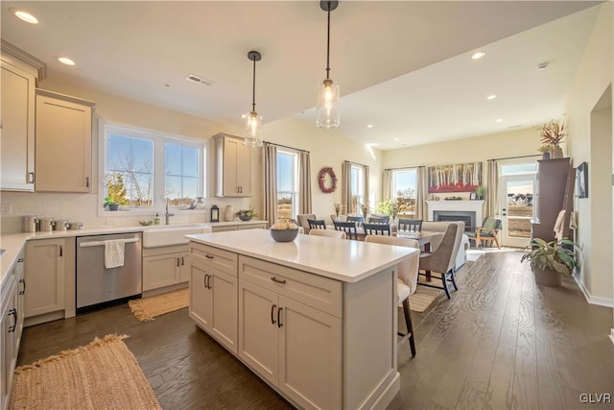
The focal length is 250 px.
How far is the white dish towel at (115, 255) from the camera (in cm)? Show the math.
Opposite edges: (114, 239), (114, 268)
Physical size: about 33.7 cm
Size in the image = 268 - 239 = 29 px
Distance = focal length * physical size / size in the image = 250 * 33.7 / 29 = 290.5 cm
